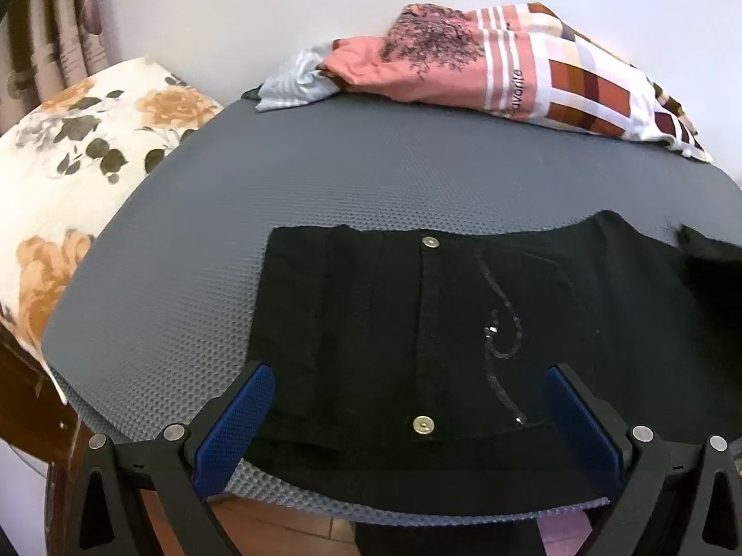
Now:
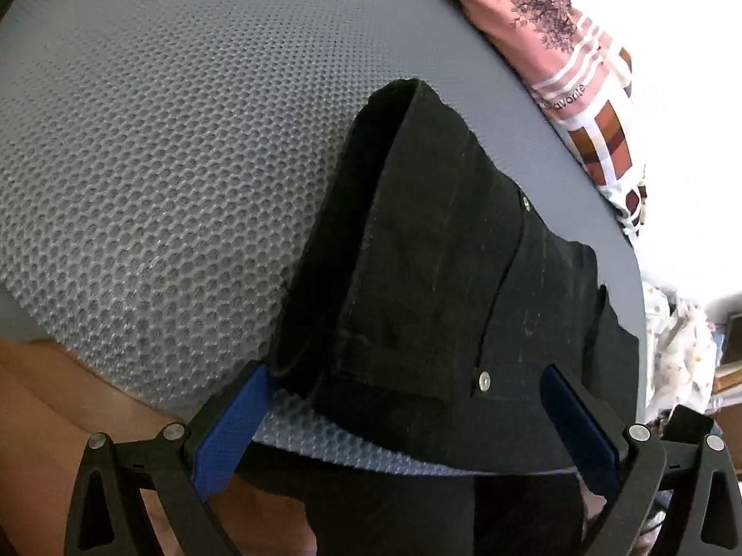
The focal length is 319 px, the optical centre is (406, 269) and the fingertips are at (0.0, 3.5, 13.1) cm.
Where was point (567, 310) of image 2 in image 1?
[588, 297]
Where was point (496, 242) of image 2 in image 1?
[385, 302]
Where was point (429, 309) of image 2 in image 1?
[313, 384]
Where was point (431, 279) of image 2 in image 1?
[309, 362]
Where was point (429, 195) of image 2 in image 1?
[292, 306]
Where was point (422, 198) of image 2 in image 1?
[286, 311]
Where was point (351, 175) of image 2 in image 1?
[254, 318]
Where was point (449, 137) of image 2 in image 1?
[303, 255]
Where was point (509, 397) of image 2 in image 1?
[487, 429]
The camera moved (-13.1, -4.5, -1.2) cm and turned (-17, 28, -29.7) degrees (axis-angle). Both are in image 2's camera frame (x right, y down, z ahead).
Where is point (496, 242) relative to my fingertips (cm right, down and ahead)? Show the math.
In image 1: (385, 302)
Lens distortion: small
With the camera's turn undone = (385, 302) rotated by (17, -28, 29.7) degrees = (223, 142)
Parallax in x = 223 − 496 = -273 px
Pixels from centre = 223 − 406 = -183 px
Depth = (focal length × move right − pixels from centre × move ahead) ÷ parallax = (319 × (-13.1) − (-183) × (-1.2)) ÷ (-273) = (-4178.9 − 219.6) ÷ (-273) = -4398.5 ÷ (-273) = 16.1 cm
Right of the camera ≈ 4.7 cm
Down from the camera ≈ -1.4 cm
From the fingertips = (right, down, depth) − fingertips = (4.7, -1.4, 16.1) − (0.0, 3.5, 13.1) = (4.7, -4.9, 3.0) cm
Between the fingers? no
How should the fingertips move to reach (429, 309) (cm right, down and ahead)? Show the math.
In image 1: (313, 384)
Lens distortion: small
With the camera's turn undone = (313, 384) rotated by (17, -28, 29.7) degrees = (72, 181)
Parallax in x = 72 − 429 = -357 px
Pixels from centre = 72 − 406 = -334 px
Depth = (focal length × move right − pixels from centre × move ahead) ÷ parallax = (319 × (-13.1) − (-334) × (-1.2)) ÷ (-357) = (-4178.9 − 400.8) ÷ (-357) = -4579.7 ÷ (-357) = 12.8 cm
Right of the camera = (x − centre x) × depth ÷ focal length = (429 − 406) × 12.8 ÷ 319 = 0.9 cm
Down from the camera = (y − centre y) × depth ÷ focal length = (309 − 269) × 12.8 ÷ 319 = 1.6 cm
From the fingertips = (right, down, depth) − fingertips = (0.9, 1.6, 12.8) − (0.0, 3.5, 13.1) = (0.9, -1.9, -0.3) cm
Between the fingers? no
